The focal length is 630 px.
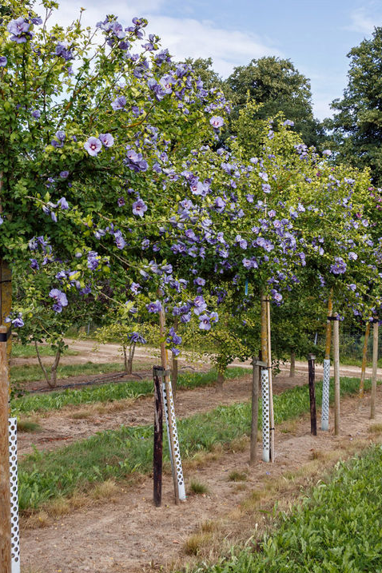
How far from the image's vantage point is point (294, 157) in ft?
33.2

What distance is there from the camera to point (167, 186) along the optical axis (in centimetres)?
554

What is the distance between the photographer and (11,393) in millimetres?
8462

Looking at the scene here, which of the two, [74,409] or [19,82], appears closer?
[19,82]

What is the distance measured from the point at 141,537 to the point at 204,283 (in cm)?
241

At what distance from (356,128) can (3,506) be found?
105ft

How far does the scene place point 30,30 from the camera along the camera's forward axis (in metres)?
4.13

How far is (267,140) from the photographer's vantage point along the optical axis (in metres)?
9.07

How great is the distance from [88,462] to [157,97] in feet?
16.8

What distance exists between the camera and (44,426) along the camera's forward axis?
1064 centimetres

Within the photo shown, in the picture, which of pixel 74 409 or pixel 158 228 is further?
pixel 74 409

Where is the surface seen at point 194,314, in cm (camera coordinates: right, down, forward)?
(3, 25, 574)

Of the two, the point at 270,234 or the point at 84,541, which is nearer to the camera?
the point at 84,541

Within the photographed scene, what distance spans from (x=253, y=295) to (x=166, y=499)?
3.13 m

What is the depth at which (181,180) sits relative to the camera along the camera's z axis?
5814 mm

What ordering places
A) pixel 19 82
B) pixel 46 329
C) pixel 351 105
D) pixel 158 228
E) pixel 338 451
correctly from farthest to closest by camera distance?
pixel 351 105 > pixel 338 451 > pixel 46 329 > pixel 158 228 > pixel 19 82

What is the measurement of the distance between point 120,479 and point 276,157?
473cm

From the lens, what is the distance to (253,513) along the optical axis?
6424 mm

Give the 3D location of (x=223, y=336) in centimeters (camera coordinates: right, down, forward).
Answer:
(61, 94, 1211)

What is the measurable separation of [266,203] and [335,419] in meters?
4.87

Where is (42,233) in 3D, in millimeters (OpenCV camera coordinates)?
(-1077, -386, 4546)

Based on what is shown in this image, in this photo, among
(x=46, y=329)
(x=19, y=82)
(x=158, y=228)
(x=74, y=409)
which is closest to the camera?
(x=19, y=82)

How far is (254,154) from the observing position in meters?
9.21
